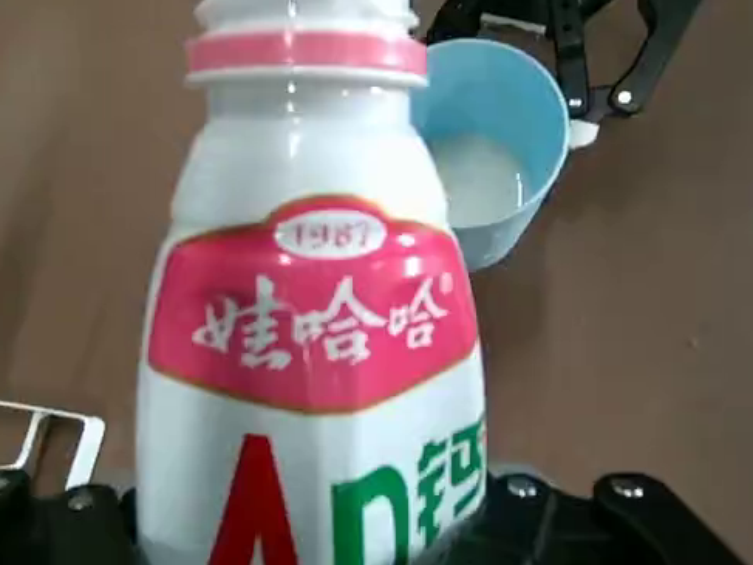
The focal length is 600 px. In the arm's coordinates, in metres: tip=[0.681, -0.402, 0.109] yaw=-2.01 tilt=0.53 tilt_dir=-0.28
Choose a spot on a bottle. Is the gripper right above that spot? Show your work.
Bottle: pixel (311, 362)
Where the gripper would land: (348, 426)
Gap right in the image ≈ 0.008 m (measured parallel to the ground, though from here the point appears left of the landing spot)
Gap up in the image ≈ 0.002 m
Image right, in the arm's axes = (cos(yaw), sin(yaw)) = (cos(-2.01), sin(-2.01)) = (-0.425, -0.905)
Image up, in the arm's axes = (-sin(yaw), cos(yaw)) = (0.905, -0.425)
Move = gap right * image right + gap up * image up = 0.008 * (-0.425, -0.905) + 0.002 * (0.905, -0.425) = (-0.002, -0.008) m
New position = tip + move = (0.681, -0.402) + (-0.002, -0.008) = (0.679, -0.410) m
Distance to move = sqrt((-0.002)^2 + (-0.008)^2) = 0.008 m
Lined up (within 0.02 m)? 0.008 < 0.02, so yes
